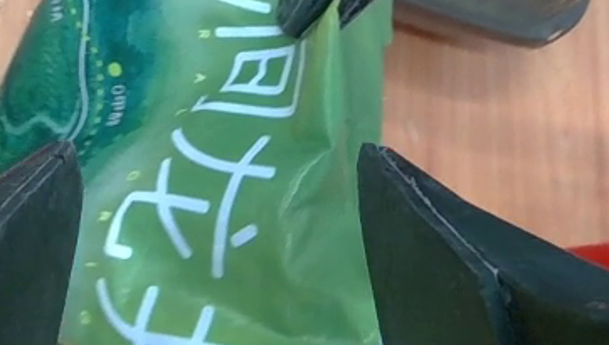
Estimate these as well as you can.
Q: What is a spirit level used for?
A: A spirit level is used to check whether a surface is level or upright.
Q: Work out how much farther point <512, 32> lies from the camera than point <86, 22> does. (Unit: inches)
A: 6.7 inches
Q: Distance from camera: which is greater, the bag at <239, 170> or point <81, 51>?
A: Point <81, 51>
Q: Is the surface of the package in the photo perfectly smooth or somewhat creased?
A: The package's surface is somewhat creased.
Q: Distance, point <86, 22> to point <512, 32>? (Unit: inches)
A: 9.9 inches
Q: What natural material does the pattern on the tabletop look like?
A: Wood
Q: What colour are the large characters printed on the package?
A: The large characters are white.
